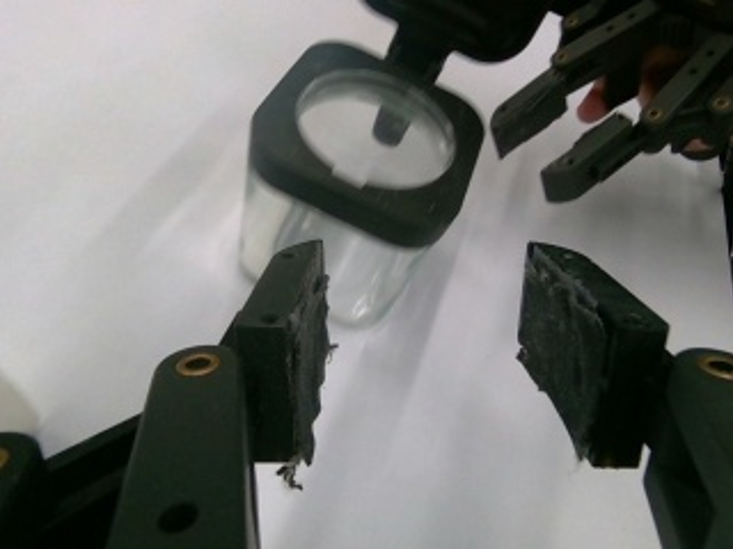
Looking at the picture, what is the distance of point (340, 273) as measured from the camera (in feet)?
0.63

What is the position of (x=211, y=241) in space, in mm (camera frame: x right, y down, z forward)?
(-70, -15, 226)

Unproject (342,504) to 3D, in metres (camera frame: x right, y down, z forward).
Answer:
(-0.009, 0.084, 0.182)

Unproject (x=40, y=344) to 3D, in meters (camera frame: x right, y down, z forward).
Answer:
(-0.120, 0.026, 0.184)

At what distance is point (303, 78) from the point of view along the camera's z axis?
0.18 metres

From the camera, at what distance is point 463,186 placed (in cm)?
16.8

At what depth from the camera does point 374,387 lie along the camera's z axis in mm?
209

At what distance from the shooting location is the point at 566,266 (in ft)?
0.30

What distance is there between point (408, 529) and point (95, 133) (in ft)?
0.74

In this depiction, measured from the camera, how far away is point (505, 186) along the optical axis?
0.977ft

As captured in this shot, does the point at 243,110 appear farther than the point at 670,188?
No

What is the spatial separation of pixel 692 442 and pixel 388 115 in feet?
0.50

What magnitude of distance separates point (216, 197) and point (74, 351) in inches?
3.62

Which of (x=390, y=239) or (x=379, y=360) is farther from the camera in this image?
(x=379, y=360)

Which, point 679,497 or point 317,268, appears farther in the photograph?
point 317,268

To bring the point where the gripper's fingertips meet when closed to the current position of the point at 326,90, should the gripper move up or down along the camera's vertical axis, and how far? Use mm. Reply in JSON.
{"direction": "up", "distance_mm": 70}

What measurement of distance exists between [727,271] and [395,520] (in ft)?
0.90

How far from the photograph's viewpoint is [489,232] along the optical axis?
274 millimetres

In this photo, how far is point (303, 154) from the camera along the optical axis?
0.16m

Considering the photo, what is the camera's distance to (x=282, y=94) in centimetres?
17.0

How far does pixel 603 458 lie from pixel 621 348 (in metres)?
0.02

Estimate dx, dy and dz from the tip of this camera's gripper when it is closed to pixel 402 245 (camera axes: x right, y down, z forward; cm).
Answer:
(0.0, -1.1, 5.1)

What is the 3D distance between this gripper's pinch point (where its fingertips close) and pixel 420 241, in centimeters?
5.1

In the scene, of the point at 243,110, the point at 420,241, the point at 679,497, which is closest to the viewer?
the point at 679,497

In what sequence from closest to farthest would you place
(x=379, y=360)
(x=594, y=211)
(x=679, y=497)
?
1. (x=679, y=497)
2. (x=379, y=360)
3. (x=594, y=211)

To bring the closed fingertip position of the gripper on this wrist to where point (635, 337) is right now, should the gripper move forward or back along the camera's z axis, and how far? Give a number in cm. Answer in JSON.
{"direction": "back", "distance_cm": 4.0}

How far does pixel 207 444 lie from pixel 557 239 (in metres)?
0.27
